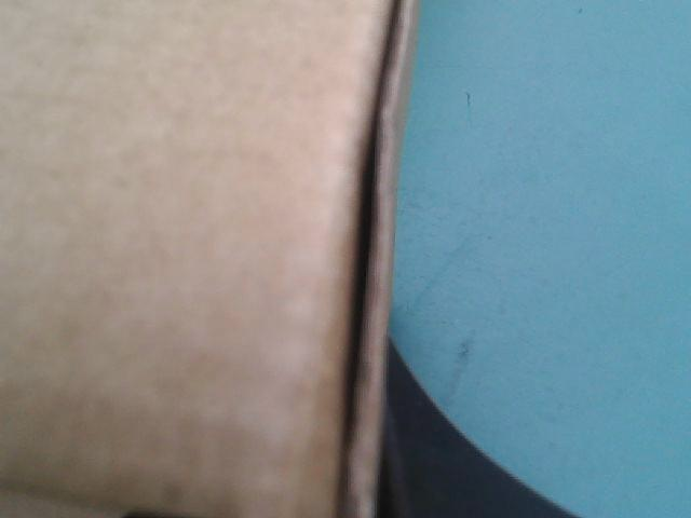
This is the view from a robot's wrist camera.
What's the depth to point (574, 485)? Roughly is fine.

It's roughly 23 cm from the lens.

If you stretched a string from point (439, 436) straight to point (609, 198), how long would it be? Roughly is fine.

approx 23 cm

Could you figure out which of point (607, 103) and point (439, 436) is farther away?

Point (607, 103) is the farther one.

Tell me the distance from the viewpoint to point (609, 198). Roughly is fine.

Looks like 27 cm.

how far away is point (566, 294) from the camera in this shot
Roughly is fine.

26 cm or so.

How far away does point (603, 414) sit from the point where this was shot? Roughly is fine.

I'd say 24 cm.

